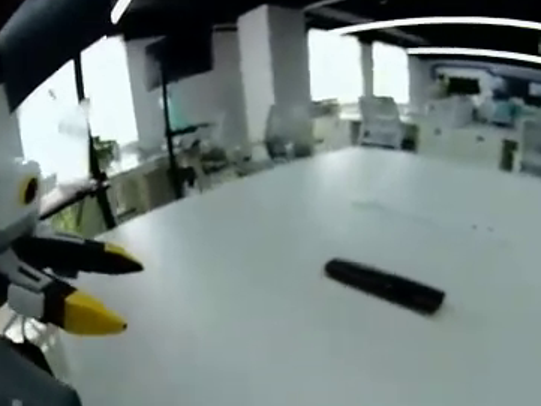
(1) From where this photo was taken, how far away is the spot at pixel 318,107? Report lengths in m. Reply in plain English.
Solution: The camera is separated from the spot at pixel 318,107 by 3.07 m.
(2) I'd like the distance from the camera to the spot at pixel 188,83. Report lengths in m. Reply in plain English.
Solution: From the lens, the spot at pixel 188,83 is about 3.14 m away.
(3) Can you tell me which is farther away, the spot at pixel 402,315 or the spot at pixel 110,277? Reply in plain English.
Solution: From the camera's viewpoint, the farther of the spot at pixel 402,315 and the spot at pixel 110,277 is the spot at pixel 110,277.
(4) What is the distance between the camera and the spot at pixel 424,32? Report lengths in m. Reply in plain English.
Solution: The spot at pixel 424,32 lies at roughly 3.95 m from the camera.
